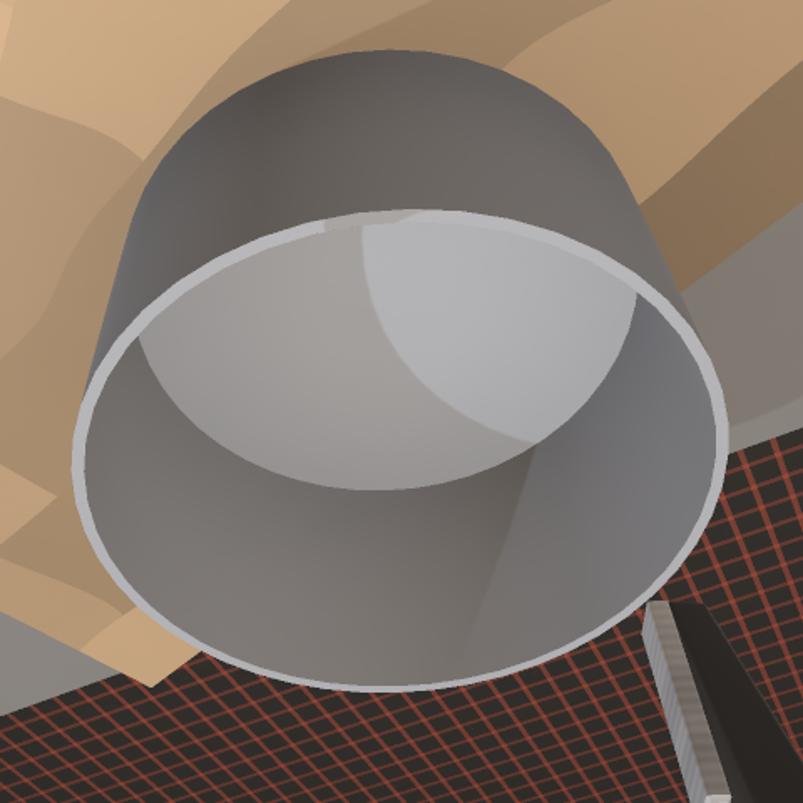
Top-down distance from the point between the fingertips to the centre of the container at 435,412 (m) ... 0.037
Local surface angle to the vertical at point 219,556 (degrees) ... 1
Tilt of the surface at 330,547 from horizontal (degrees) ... 89
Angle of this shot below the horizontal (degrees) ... 50
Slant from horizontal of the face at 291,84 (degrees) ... 89
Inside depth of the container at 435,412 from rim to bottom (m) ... 0.056
